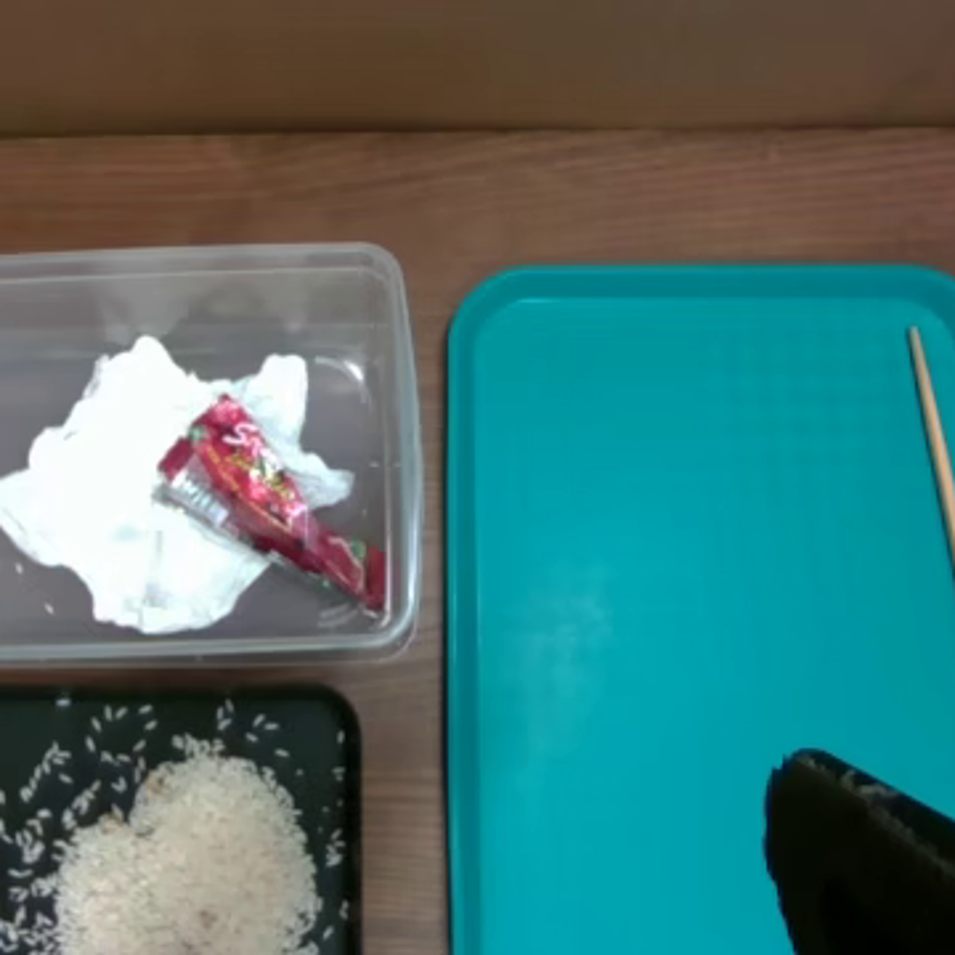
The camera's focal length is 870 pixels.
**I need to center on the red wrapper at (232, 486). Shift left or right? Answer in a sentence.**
The red wrapper at (232, 486) lies to the gripper's left.

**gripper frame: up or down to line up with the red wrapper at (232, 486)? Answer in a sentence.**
To aim directly at the red wrapper at (232, 486), the end effector must shift, in its own frame, down.

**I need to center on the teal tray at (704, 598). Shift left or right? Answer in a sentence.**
The teal tray at (704, 598) lies to the gripper's right.

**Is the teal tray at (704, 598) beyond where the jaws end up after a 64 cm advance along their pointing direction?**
no

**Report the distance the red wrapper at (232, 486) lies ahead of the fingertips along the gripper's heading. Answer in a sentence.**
The axial distance from the jaws to the red wrapper at (232, 486) is 12.3 in.

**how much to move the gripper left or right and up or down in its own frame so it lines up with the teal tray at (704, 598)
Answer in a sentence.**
The alignment correction needed for the teal tray at (704, 598) in gripper coordinates is 7.2 in to the right and 7.3 in down.

